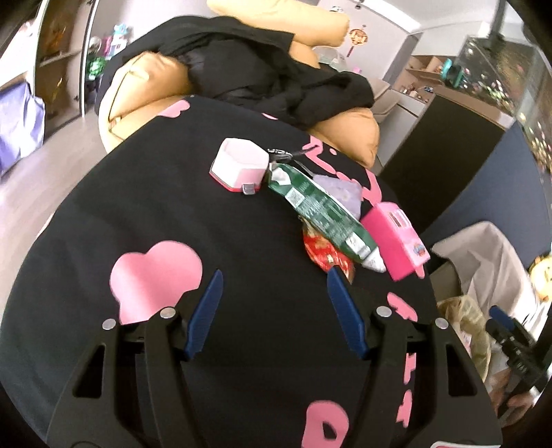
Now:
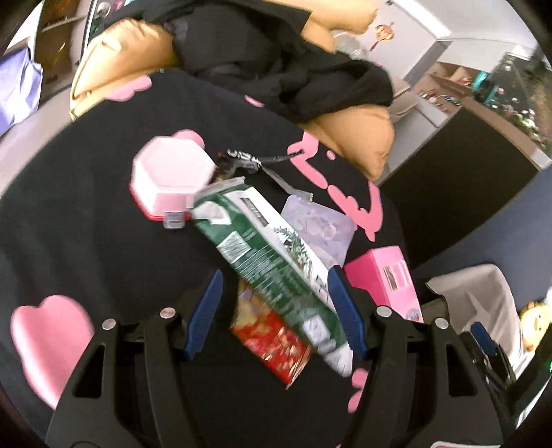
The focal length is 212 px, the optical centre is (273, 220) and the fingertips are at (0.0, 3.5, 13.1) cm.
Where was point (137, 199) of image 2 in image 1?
[217, 178]
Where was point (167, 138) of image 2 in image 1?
[231, 138]
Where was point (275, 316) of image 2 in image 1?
[327, 239]
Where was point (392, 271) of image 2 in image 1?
[395, 216]
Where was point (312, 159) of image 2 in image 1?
[321, 155]
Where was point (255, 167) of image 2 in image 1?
[289, 158]
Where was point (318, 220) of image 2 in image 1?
[337, 188]
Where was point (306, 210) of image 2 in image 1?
[327, 183]
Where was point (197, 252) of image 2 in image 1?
[266, 208]
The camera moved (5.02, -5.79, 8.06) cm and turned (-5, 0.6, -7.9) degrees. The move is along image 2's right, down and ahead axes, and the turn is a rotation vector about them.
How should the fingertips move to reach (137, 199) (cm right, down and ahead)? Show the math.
Same point in image 1: (217, 178)
Lens distortion: too large to triangulate
Depth by eye ≈ 14.2 cm
Right of the camera ≈ -10.7 cm
Down from the camera ≈ -1.7 cm
Offset = (right, down, depth) − fingertips = (-10.7, -1.7, 14.2) − (0.0, 3.5, 13.1) = (-10.7, -5.2, 1.1) cm
Between the fingers? no
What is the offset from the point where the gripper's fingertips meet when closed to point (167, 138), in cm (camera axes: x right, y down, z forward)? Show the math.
Same point in image 1: (231, 138)
Lens distortion: too large to triangulate
Depth by eye ≈ 14.7 cm
Right of the camera ≈ -8.6 cm
Down from the camera ≈ -6.6 cm
Offset = (right, down, depth) − fingertips = (-8.6, -6.6, 14.7) − (0.0, 3.5, 13.1) = (-8.6, -10.1, 1.6) cm
Between the fingers? no
